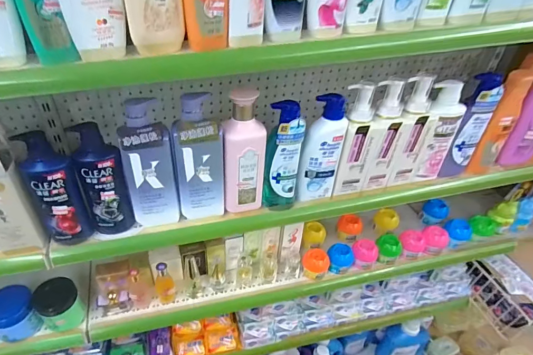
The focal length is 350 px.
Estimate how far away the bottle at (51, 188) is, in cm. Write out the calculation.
Edges: (31, 130), (74, 244)
Physical size ≈ 20.9 cm
Size in pixels = √((74 - 31)² + (244 - 130)²) = 122 px
Distance = focal length × physical size / size in pixels = 350 × 20.9 / 122 = 60.0 cm
